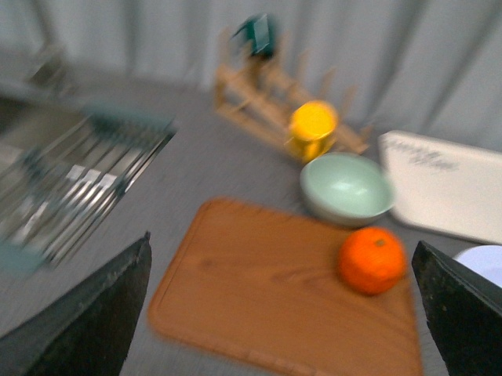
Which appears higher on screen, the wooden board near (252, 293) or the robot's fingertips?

The robot's fingertips

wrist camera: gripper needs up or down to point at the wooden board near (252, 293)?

Down

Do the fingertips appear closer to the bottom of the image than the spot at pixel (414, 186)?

Yes

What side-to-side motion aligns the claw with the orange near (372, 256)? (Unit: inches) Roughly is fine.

Right by 5 inches

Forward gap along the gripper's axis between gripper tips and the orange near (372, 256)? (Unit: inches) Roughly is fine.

8 inches

